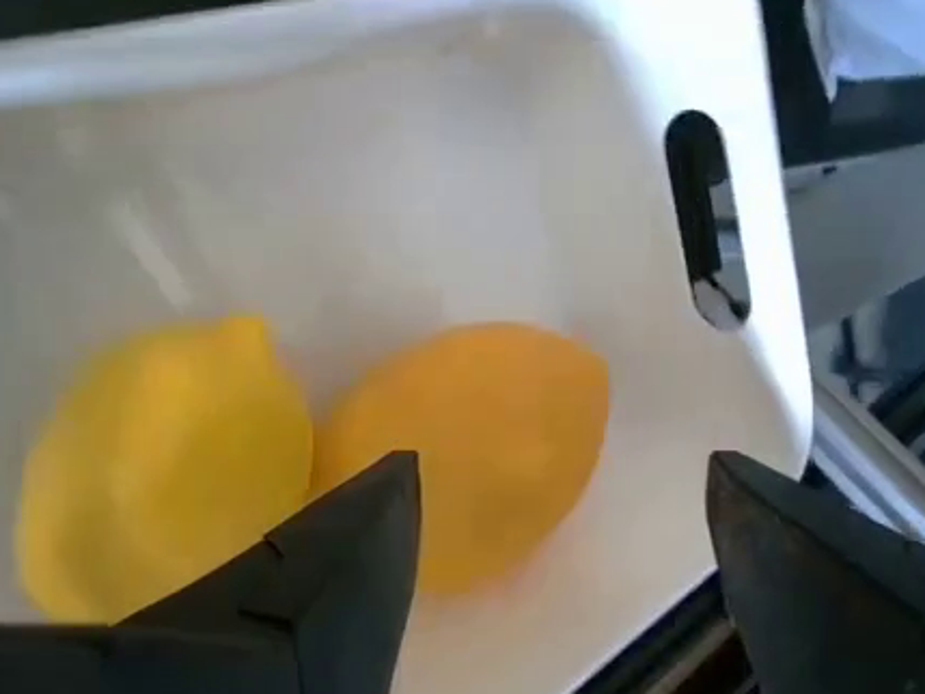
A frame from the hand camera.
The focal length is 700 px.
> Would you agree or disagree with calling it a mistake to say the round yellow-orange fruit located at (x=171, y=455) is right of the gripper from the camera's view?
agree
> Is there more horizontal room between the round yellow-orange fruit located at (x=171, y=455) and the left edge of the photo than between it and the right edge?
no
